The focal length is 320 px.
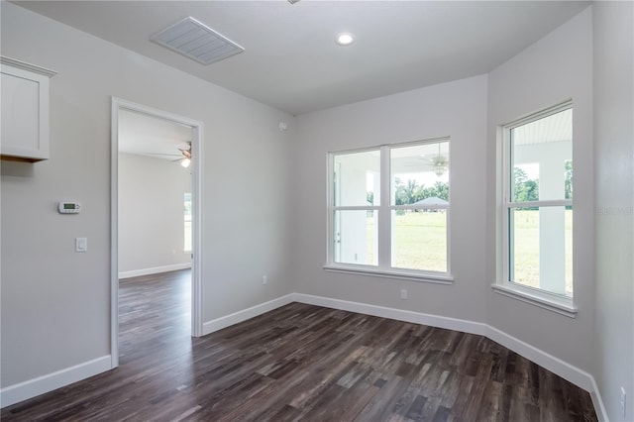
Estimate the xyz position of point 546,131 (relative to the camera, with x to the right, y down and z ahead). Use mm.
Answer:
(2124, -739, 2969)

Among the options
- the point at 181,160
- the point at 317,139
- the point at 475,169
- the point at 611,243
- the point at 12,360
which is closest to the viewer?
the point at 611,243

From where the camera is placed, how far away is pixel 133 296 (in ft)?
17.5

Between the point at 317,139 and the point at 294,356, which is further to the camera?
the point at 317,139

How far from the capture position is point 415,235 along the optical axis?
408cm

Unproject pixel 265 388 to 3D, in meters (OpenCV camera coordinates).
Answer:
(-0.40, 1.39, 2.50)

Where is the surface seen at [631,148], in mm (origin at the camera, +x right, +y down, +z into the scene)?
(1492, -298, 1521)

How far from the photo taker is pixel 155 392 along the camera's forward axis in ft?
7.98

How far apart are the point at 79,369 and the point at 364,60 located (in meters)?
3.71

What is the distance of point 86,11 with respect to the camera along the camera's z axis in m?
2.36

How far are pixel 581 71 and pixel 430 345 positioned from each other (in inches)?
108

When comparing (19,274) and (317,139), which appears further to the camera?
(317,139)

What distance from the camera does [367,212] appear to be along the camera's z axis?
4504 millimetres

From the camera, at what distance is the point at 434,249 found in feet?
13.0

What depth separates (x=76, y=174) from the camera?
8.59 ft

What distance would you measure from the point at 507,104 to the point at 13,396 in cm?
481

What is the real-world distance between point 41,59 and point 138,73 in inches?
29.0

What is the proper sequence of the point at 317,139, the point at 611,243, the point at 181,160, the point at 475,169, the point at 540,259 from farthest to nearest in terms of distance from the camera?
1. the point at 181,160
2. the point at 317,139
3. the point at 475,169
4. the point at 540,259
5. the point at 611,243

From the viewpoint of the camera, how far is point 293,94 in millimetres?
4090

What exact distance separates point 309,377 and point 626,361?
203 centimetres

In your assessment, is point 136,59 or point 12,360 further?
point 136,59

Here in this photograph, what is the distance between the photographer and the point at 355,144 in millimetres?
4461

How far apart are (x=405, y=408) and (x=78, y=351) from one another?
2.60m
